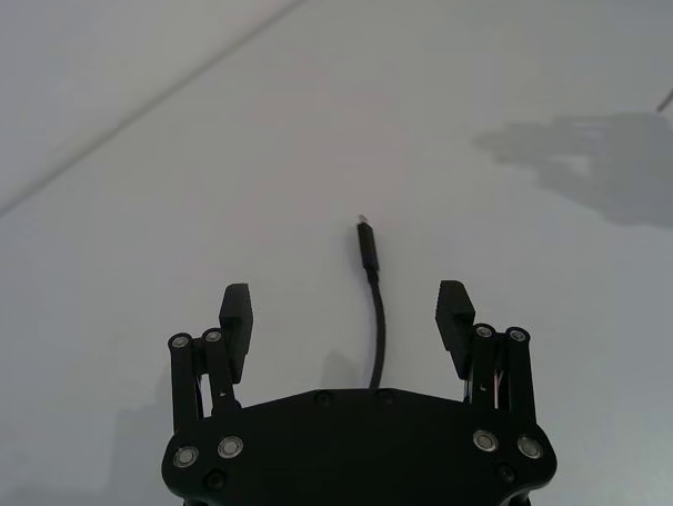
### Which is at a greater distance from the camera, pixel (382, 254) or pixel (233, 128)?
Pixel (233, 128)

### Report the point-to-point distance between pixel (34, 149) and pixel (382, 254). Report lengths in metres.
About 0.274m

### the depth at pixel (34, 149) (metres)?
About 0.324m

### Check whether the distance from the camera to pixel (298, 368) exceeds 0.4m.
No

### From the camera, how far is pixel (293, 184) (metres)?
About 0.308m

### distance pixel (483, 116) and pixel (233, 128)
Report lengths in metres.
About 0.194m

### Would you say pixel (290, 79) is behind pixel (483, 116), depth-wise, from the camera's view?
Yes

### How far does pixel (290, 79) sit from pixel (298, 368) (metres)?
About 0.262m

